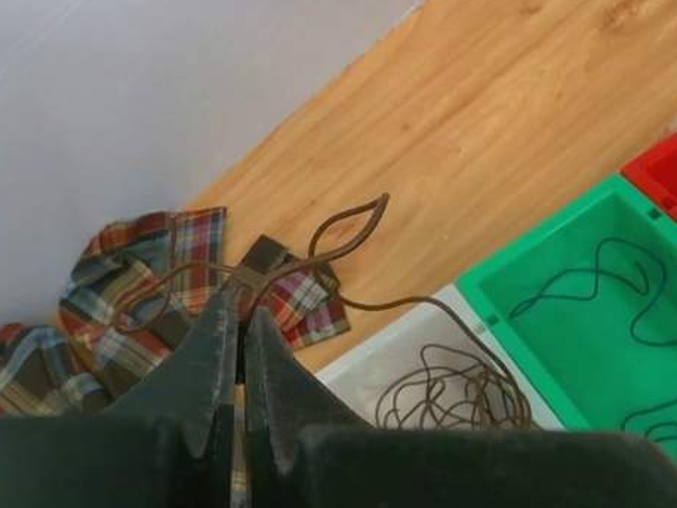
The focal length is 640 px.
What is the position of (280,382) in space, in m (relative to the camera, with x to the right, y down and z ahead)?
(-0.009, 0.019, 0.095)

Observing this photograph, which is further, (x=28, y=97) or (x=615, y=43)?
(x=615, y=43)

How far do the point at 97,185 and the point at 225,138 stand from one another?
12.8cm

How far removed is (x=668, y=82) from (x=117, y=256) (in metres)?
0.480

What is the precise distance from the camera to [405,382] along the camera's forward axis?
0.466 metres

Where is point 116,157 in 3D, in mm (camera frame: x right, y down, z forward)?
(-192, -83, 531)

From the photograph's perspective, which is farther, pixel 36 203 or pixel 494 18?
pixel 494 18

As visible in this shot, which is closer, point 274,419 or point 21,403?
point 274,419

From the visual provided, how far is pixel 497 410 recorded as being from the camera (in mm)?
454

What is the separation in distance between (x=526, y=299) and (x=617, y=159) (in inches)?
5.23

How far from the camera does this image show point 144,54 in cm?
48.0

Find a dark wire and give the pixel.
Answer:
(348,231)

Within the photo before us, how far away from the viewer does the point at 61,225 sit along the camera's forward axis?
54.3 centimetres

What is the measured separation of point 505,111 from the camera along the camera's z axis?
0.551m

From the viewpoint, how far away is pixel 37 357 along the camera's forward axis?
540 millimetres

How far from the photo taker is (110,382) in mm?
527

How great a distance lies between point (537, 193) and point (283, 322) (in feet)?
0.724

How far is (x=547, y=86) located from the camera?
1.798 feet
